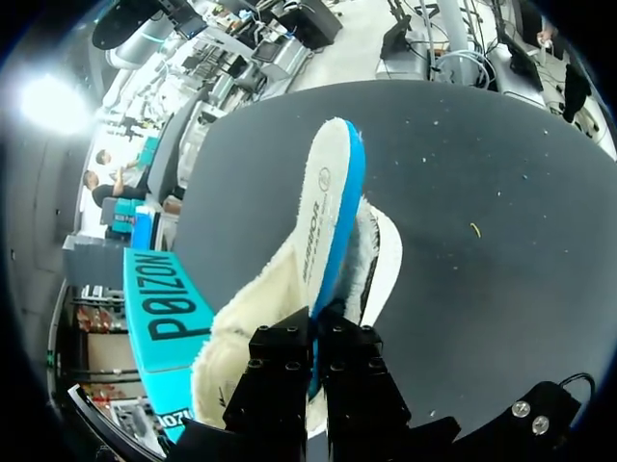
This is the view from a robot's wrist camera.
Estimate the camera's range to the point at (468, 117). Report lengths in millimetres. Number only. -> 122
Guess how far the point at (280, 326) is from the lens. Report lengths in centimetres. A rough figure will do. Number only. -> 9
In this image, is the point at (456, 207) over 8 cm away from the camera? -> Yes.
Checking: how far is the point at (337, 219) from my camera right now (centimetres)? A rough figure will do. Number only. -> 9
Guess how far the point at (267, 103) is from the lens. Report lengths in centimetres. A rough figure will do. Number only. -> 30
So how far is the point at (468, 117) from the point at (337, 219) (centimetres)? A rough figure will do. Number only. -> 17
